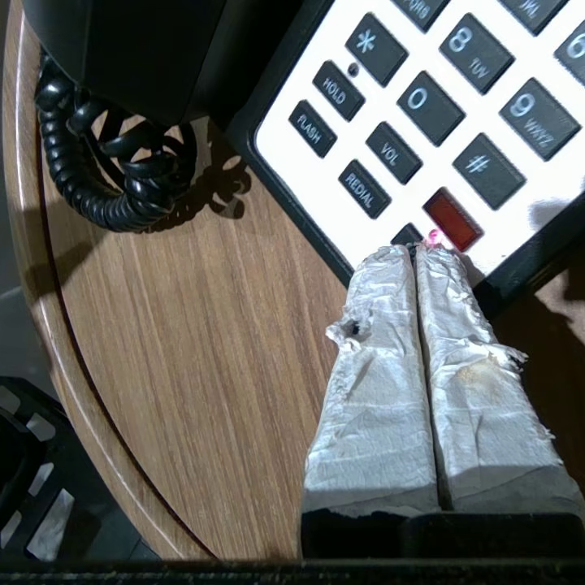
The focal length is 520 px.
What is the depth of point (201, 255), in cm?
20.3
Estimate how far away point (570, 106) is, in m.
0.10
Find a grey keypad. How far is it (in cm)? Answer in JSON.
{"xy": [478, 55], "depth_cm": 11.0}
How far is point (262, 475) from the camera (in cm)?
20.7
